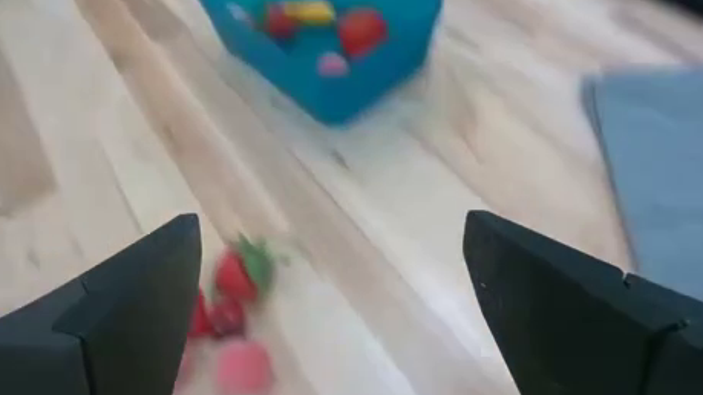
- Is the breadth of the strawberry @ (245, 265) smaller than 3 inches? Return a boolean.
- True
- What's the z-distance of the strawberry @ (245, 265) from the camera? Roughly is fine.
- 12 inches.
